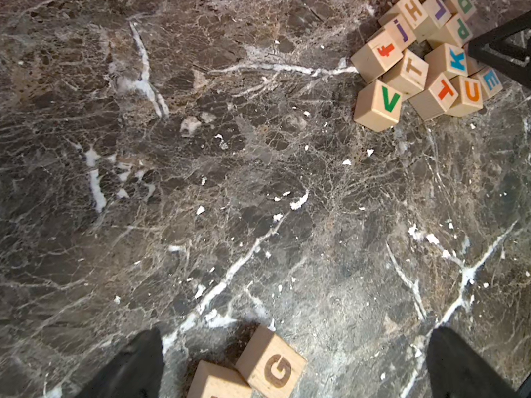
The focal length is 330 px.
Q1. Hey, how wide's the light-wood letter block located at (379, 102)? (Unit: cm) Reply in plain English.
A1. It's about 4.0 cm across.

